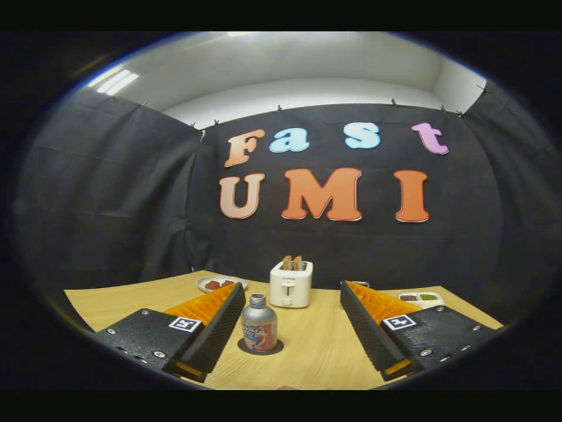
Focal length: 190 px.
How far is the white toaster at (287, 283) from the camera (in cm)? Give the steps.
True size ≈ 11.9 cm
Edges: (270, 283), (311, 285)
Apparent size = sqrt((311 - 270)^2 + (285 - 283)^2) = 41 px
Distance = focal length * true size / apparent size = 190 * 11.9 / 41 = 55.1 cm
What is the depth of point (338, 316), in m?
0.490
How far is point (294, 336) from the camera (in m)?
0.382
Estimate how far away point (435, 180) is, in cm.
65.3
